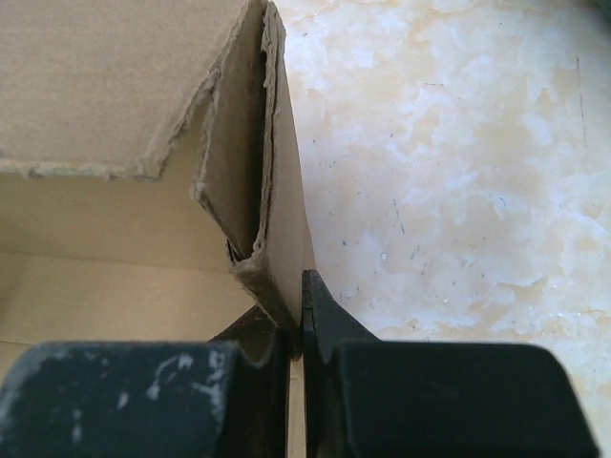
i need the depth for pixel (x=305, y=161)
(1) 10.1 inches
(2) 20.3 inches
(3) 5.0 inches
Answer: (1) 10.1 inches
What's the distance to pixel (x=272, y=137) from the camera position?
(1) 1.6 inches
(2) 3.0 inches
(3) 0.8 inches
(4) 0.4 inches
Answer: (2) 3.0 inches
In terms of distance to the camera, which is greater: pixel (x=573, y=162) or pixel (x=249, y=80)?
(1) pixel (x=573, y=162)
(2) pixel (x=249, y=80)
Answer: (1) pixel (x=573, y=162)
